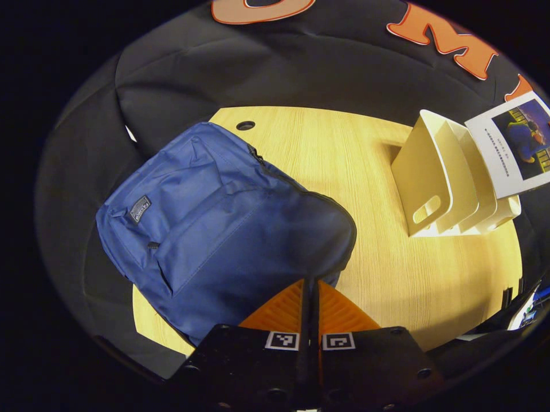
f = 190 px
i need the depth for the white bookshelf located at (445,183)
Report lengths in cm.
18.5 centimeters
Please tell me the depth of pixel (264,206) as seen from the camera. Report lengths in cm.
27.7 centimeters
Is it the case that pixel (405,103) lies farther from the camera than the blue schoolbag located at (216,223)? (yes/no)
yes
